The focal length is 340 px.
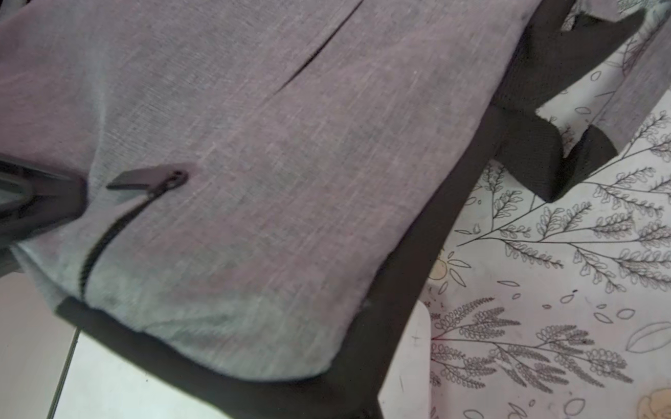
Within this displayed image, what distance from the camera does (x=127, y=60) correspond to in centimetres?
13.2

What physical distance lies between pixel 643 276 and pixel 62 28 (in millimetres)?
257

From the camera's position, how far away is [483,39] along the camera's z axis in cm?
13.3

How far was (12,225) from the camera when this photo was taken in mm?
105

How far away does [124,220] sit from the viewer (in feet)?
0.318

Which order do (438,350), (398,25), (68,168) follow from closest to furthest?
(68,168) → (398,25) → (438,350)

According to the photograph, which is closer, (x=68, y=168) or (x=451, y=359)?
(x=68, y=168)

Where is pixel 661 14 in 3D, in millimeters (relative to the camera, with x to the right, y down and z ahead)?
(172, -96, 177)

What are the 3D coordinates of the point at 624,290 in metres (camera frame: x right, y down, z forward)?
(0.124, 0.033, 0.142)

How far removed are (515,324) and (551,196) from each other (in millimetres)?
58

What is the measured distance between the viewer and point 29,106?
12.7cm

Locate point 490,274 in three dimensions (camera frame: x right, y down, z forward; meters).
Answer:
(0.075, 0.029, 0.161)

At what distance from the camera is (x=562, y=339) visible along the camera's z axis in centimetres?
14.3

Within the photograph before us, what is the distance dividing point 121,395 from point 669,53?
0.322 metres

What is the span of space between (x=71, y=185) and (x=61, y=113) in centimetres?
3.2

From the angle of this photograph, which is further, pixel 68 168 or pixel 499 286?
pixel 499 286

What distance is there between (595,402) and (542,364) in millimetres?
21

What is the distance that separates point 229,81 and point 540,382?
16.8cm

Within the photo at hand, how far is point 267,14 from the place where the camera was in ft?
0.465

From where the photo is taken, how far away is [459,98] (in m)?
0.118

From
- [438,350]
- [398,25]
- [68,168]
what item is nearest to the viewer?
[68,168]

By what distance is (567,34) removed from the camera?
0.146m

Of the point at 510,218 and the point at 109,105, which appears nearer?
the point at 109,105
